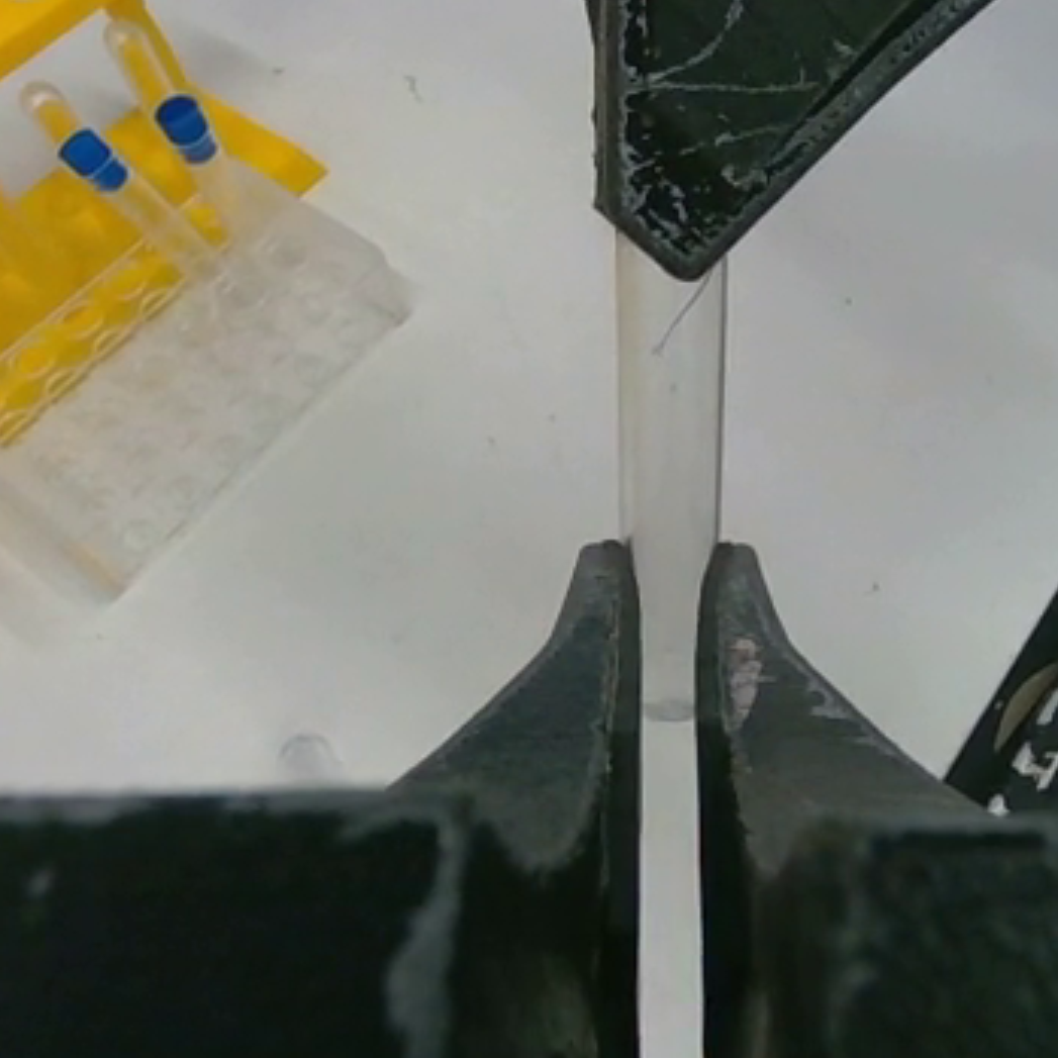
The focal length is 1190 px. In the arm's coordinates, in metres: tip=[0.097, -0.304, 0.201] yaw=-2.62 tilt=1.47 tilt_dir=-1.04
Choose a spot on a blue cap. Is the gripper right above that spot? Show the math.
Blue cap: at (180, 116)
Spot straight below the gripper: (676, 571)
Error right in the image ≈ -0.151 m
Error up in the image ≈ 0.199 m
Image right, in the arm's axes = (cos(yaw), sin(yaw)) = (cos(-2.62), sin(-2.62)) = (-0.867, -0.498)
Image up, in the arm's axes = (-sin(yaw), cos(yaw)) = (0.498, -0.867)
Move = error right × image right + error up × image up = -0.151 × (-0.867, -0.498) + 0.199 × (0.498, -0.867) = (0.230, -0.097) m
Target = tip + move = (0.097, -0.304) + (0.230, -0.097) = (0.327, -0.401) m
Length of the move = √(0.230² + (-0.097)²) = 0.250 m
Lined up (within 0.02 m)? 0.250 ≥ 0.02, so no
